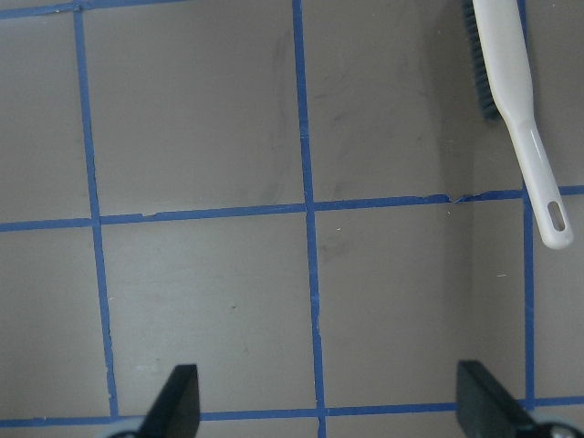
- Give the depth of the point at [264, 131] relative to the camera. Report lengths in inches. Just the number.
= 18.5
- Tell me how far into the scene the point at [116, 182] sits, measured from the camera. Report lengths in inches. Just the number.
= 18.9
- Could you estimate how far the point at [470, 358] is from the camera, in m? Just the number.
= 0.481
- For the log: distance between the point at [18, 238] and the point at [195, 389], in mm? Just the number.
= 458
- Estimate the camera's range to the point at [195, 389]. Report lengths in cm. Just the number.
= 14.0
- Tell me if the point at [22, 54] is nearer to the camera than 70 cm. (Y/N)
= Y
